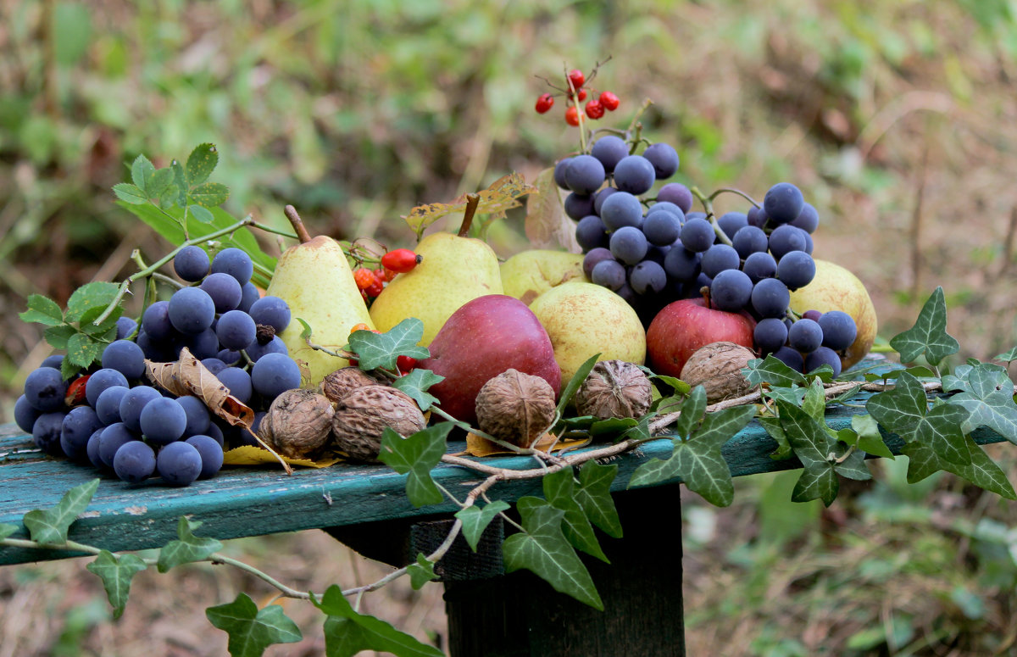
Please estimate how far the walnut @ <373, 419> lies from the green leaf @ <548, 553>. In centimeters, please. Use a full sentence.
From the walnut @ <373, 419> to the green leaf @ <548, 553> it is 10.7 centimeters.
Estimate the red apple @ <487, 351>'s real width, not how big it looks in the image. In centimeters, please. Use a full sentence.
In reality, the red apple @ <487, 351> is 6.8 centimeters wide.
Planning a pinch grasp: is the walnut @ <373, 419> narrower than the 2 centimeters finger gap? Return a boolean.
False
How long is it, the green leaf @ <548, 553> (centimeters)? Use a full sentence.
The actual length of the green leaf @ <548, 553> is close to 5.9 centimeters.
